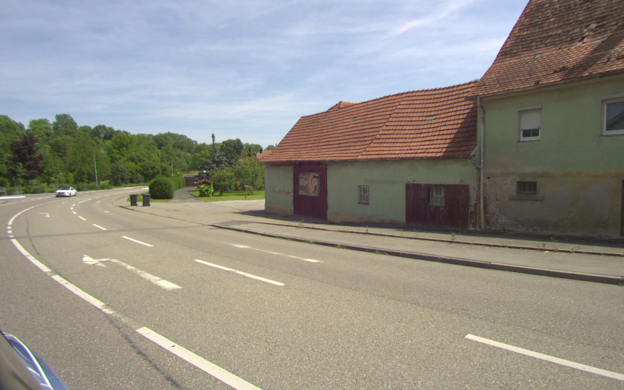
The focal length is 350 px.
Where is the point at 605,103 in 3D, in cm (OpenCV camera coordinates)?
(896, -271, 1061)

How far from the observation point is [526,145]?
12.3 m

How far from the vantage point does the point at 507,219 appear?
12.9m

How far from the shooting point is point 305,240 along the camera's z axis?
37.0ft

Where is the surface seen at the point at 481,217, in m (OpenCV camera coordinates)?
(6.62, 0.83, 13.61)

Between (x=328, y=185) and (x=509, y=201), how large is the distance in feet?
33.4

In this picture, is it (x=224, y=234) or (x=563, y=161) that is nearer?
(x=563, y=161)

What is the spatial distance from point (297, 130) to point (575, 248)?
22500 mm

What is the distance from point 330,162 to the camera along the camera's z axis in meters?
20.0

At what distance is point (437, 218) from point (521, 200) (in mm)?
3317

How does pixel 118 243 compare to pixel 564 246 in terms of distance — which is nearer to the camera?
pixel 564 246

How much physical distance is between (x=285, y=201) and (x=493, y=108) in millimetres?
15368

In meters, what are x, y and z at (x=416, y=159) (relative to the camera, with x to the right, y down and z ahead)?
(4.58, -1.50, 15.20)

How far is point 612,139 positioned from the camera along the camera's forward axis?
1043 centimetres

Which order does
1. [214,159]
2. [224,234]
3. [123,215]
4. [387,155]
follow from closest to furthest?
[224,234] → [387,155] → [123,215] → [214,159]

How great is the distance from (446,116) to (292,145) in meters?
12.8

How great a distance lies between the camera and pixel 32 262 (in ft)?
26.9

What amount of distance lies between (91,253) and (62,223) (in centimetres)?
1136

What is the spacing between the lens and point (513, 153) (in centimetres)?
1265

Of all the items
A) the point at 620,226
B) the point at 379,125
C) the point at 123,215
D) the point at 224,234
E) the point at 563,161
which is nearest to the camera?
the point at 620,226

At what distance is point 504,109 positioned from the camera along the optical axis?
12817mm

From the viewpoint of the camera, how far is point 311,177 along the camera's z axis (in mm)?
22250

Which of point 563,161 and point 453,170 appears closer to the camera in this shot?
point 563,161
